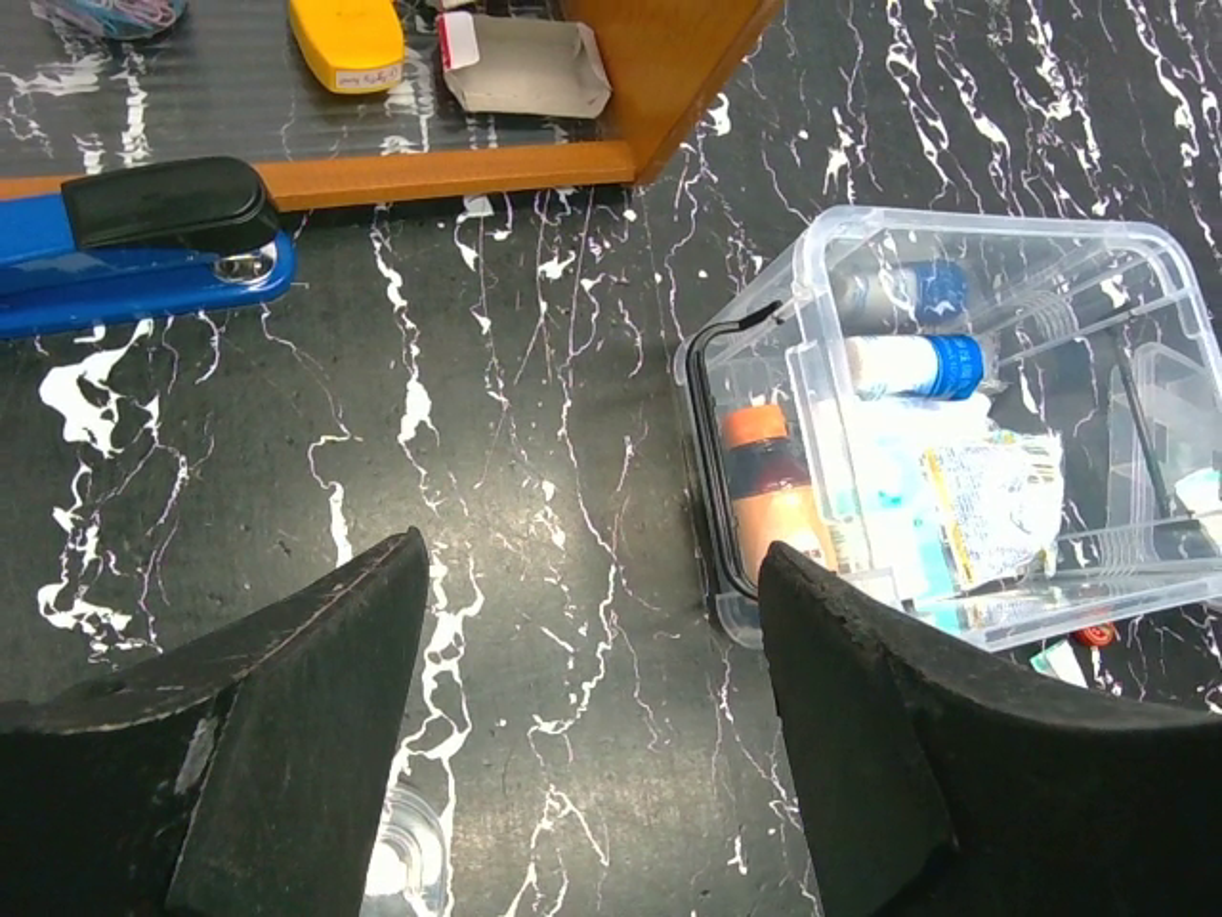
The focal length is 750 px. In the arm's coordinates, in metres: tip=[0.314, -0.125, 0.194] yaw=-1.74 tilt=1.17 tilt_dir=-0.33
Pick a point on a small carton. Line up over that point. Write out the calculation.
Small carton: pixel (506, 65)
Going straight down, the gripper lands at: (440, 614)
Gap right in the image ≈ 0.010 m
Gap up in the image ≈ 0.254 m
Image right, in the arm's axes = (cos(yaw), sin(yaw)) = (cos(-1.74), sin(-1.74)) = (-0.168, -0.986)
Image up, in the arm's axes = (-sin(yaw), cos(yaw)) = (0.986, -0.168)
Move = gap right × image right + gap up × image up = 0.010 × (-0.168, -0.986) + 0.254 × (0.986, -0.168) = (0.249, -0.053) m
Goal = tip + move = (0.314, -0.125) + (0.249, -0.053) = (0.563, -0.178) m
Distance to move = √(0.249² + (-0.053)²) = 0.255 m
Lined up before moving (within 0.02 m)? 0.255 ≥ 0.02, so no
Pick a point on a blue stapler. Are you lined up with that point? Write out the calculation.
Blue stapler: pixel (172, 237)
Going straight down, the gripper lands at: (440, 614)
Gap right in the image ≈ -0.110 m
Gap up in the image ≈ 0.123 m
Image right, in the arm's axes = (cos(yaw), sin(yaw)) = (cos(-1.74), sin(-1.74)) = (-0.168, -0.986)
Image up, in the arm's axes = (-sin(yaw), cos(yaw)) = (0.986, -0.168)
Move = gap right × image right + gap up × image up = -0.110 × (-0.168, -0.986) + 0.123 × (0.986, -0.168) = (0.140, 0.088) m
Goal = tip + move = (0.314, -0.125) + (0.140, 0.088) = (0.454, -0.037) m
Distance to move = √(0.140² + 0.088²) = 0.165 m
Lined up (within 0.02 m)? 0.165 ≥ 0.02, so no
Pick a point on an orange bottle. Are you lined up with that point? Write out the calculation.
Orange bottle: pixel (770, 478)
Going straight down, the gripper lands at: (440, 614)
Gap right in the image ≈ 0.132 m
Gap up in the image ≈ 0.060 m
Image right, in the arm's axes = (cos(yaw), sin(yaw)) = (cos(-1.74), sin(-1.74)) = (-0.168, -0.986)
Image up, in the arm's axes = (-sin(yaw), cos(yaw)) = (0.986, -0.168)
Move = gap right × image right + gap up × image up = 0.132 × (-0.168, -0.986) + 0.060 × (0.986, -0.168) = (0.037, -0.140) m
Goal = tip + move = (0.314, -0.125) + (0.037, -0.140) = (0.351, -0.265) m
Distance to move = √(0.037² + (-0.140)²) = 0.145 m
Lined up (within 0.02 m)? 0.145 ≥ 0.02, so no
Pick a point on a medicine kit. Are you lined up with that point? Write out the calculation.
Medicine kit: pixel (961, 405)
Going straight down, the gripper lands at: (440, 614)
Gap right in the image ≈ 0.279 m
Gap up in the image ≈ 0.123 m
Image right, in the arm's axes = (cos(yaw), sin(yaw)) = (cos(-1.74), sin(-1.74)) = (-0.168, -0.986)
Image up, in the arm's axes = (-sin(yaw), cos(yaw)) = (0.986, -0.168)
Move = gap right × image right + gap up × image up = 0.279 × (-0.168, -0.986) + 0.123 × (0.986, -0.168) = (0.074, -0.296) m
Goal = tip + move = (0.314, -0.125) + (0.074, -0.296) = (0.388, -0.421) m
Distance to move = √(0.074² + (-0.296)²) = 0.305 m
Lined up (within 0.02 m)? 0.305 ≥ 0.02, so no
